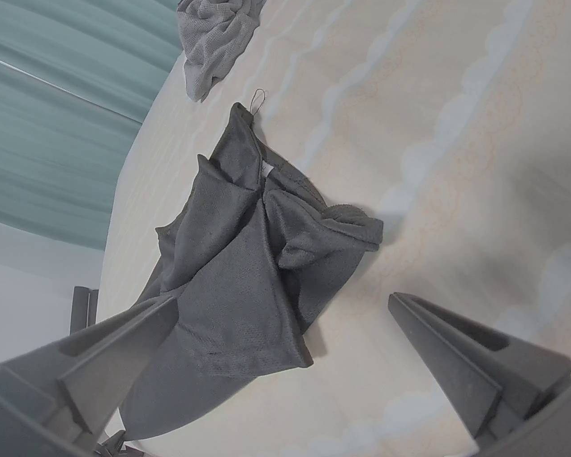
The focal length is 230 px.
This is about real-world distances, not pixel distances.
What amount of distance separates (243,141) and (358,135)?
0.108 m

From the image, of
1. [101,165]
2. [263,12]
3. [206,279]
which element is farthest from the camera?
[101,165]

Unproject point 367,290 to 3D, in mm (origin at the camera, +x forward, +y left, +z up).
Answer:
(109, -39, -30)

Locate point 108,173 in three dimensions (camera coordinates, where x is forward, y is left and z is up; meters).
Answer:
(1.584, 1.472, 0.399)

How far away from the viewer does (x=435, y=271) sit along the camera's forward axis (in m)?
0.090

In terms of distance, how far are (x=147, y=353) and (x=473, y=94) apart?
176 mm

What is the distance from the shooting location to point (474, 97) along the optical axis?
0.267 feet

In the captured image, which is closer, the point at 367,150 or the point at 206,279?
the point at 367,150

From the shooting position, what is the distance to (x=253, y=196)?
0.158 metres

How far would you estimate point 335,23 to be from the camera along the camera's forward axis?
15.7 cm

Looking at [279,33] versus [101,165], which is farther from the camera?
[101,165]

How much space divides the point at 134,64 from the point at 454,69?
171.3cm

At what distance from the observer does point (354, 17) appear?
141mm

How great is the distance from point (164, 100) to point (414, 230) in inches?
37.68

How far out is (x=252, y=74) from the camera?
0.240 metres

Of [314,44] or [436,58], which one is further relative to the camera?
[314,44]

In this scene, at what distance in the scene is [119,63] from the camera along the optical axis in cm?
101.4

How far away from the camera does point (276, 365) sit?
129 millimetres

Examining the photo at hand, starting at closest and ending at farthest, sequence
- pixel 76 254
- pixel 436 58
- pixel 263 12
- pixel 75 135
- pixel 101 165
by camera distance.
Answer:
pixel 436 58 → pixel 263 12 → pixel 75 135 → pixel 101 165 → pixel 76 254

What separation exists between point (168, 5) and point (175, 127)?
1.232 metres

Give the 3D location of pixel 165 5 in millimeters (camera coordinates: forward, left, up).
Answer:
(865, 715, 1272)

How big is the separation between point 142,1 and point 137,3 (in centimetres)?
3.2

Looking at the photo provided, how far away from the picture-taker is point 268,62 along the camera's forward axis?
0.220 m
